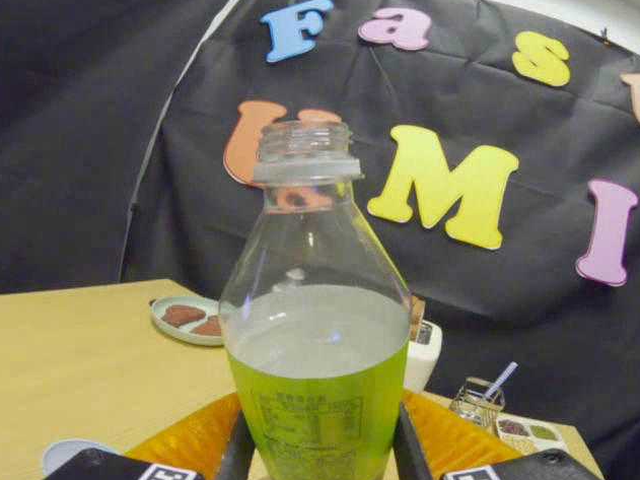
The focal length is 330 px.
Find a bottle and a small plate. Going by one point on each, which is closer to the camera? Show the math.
Bottle: at (315, 299), depth ≈ 9.1 cm
Small plate: at (181, 333), depth ≈ 57.4 cm
Compare the depths: 9.1 < 57.4
Closer to the camera: bottle
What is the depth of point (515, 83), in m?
0.641
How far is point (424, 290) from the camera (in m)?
0.727
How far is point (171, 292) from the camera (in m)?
0.832
